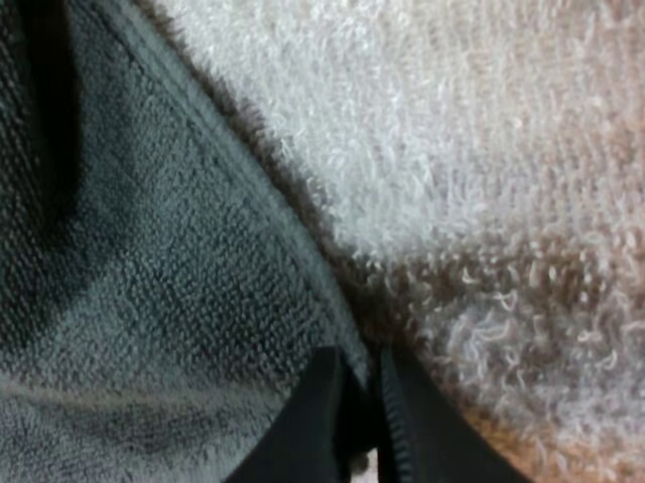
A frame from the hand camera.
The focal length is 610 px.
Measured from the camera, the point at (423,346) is 12.8 cm away.
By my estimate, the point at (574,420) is 12.1 cm from the camera.
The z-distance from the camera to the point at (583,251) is 11.2 cm.
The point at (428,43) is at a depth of 11.6 cm.
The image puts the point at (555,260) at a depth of 11.5 cm.
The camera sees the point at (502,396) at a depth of 12.6 cm.
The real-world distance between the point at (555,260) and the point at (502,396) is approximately 3.1 cm.
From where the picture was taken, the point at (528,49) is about 10.9 cm away.
